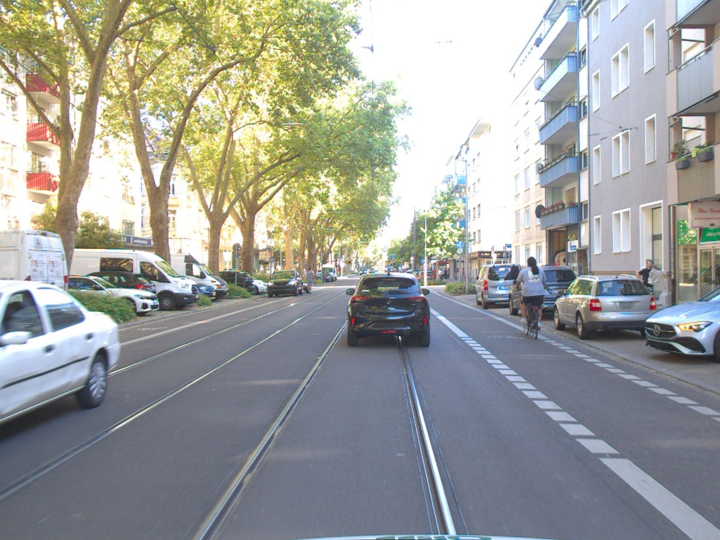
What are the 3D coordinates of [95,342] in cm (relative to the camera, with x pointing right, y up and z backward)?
(-294, -77, -824)

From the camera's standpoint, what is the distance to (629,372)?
38.4 feet

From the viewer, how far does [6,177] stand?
4187 cm

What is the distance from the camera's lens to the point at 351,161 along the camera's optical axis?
4634 centimetres

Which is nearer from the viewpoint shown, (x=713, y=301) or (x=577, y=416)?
(x=577, y=416)

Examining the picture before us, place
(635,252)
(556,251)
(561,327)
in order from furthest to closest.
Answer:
(556,251)
(635,252)
(561,327)

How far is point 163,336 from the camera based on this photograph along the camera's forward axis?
714 inches

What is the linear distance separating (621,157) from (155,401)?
2817cm

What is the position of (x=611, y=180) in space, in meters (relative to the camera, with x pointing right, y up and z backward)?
(11.88, 4.05, -33.85)

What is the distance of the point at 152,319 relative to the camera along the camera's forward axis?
2557 centimetres

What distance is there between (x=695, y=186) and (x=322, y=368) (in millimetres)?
15316

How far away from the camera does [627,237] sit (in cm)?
3220

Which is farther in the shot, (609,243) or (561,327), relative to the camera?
(609,243)

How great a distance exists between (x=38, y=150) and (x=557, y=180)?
32.0 metres

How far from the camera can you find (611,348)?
49.5 feet

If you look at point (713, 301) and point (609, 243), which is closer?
point (713, 301)

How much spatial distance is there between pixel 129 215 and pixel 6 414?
57.9m

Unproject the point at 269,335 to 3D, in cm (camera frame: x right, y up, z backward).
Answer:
(-216, -150, -1756)

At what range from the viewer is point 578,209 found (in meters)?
40.2

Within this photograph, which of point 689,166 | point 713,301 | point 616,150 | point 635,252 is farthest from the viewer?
point 616,150

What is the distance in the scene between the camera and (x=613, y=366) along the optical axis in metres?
12.3

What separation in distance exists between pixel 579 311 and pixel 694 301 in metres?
3.95

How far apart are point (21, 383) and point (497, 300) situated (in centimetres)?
2694
